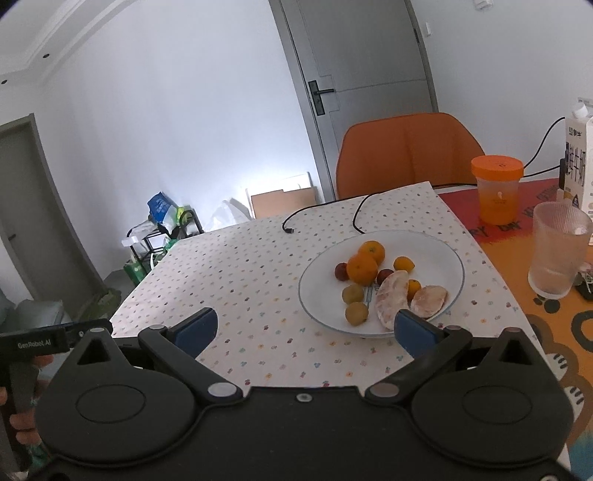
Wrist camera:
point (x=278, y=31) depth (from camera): 134.7 cm.
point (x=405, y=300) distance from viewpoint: 28.3 cm.
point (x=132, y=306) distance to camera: 48.2 cm.
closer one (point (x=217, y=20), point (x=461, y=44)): Point (x=461, y=44).
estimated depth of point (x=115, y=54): 138.3 cm.
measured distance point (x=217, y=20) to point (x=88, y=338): 202.9 cm.
